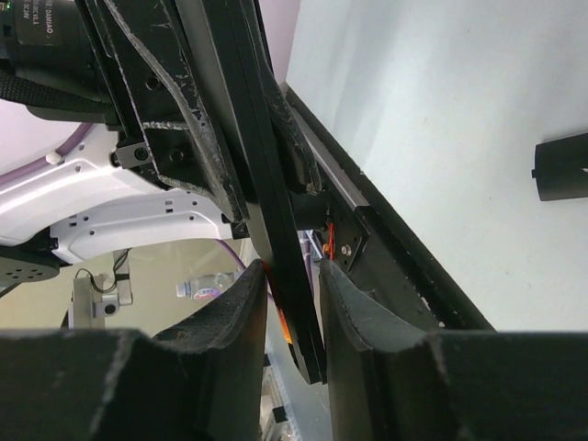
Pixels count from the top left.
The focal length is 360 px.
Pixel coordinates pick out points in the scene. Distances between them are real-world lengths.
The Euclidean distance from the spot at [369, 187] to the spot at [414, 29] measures 17.2 cm.
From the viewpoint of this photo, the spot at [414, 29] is 33.8 cm away.
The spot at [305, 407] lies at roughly 64.4 cm from the camera.
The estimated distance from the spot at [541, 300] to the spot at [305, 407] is 51.3 cm.
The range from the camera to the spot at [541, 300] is 24.2 cm.
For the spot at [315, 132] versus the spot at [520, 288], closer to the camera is the spot at [520, 288].
